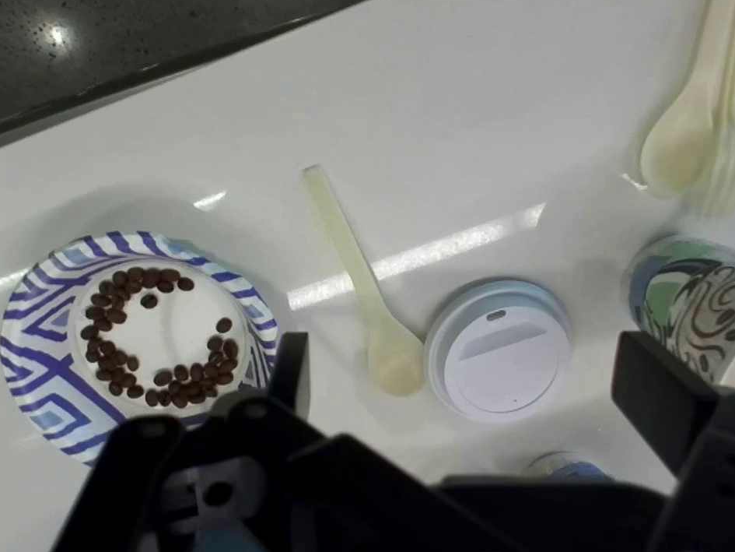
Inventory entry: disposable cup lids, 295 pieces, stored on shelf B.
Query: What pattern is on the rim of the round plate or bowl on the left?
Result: The rim has a geometric pattern of blue and purple lines on white.
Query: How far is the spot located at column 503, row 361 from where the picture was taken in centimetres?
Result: roughly 33.1 cm
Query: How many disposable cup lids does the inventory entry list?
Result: The entry lists 295 pieces.
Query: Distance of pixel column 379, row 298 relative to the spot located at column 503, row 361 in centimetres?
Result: roughly 8.0 cm
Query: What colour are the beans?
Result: Dark brown
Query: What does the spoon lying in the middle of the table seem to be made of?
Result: Pale plastic
